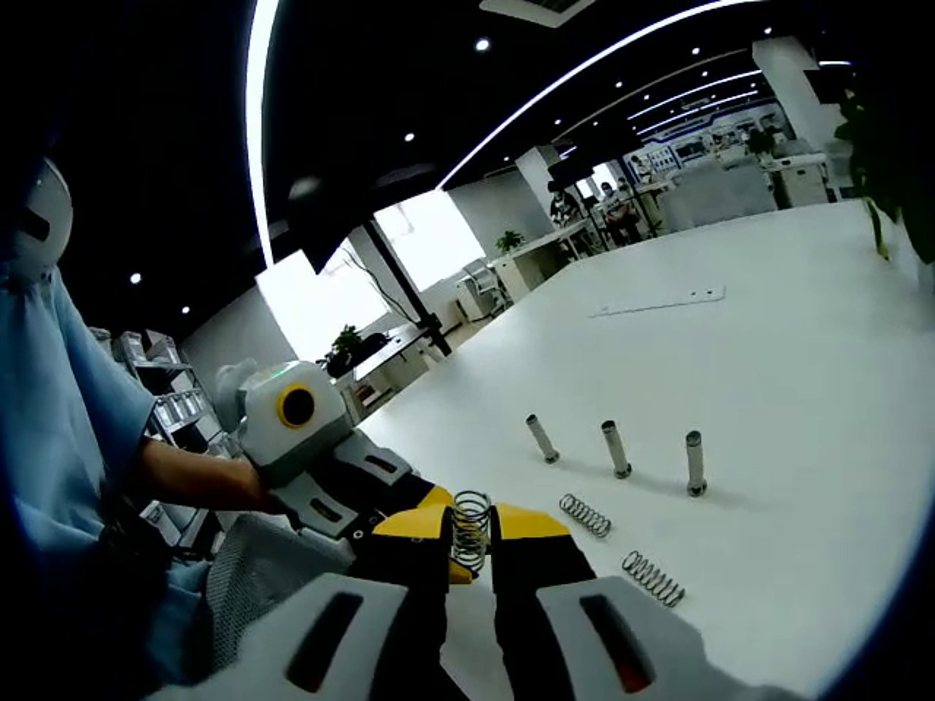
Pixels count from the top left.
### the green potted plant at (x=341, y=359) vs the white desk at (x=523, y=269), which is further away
the white desk

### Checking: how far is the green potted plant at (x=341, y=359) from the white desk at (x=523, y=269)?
2.634 m

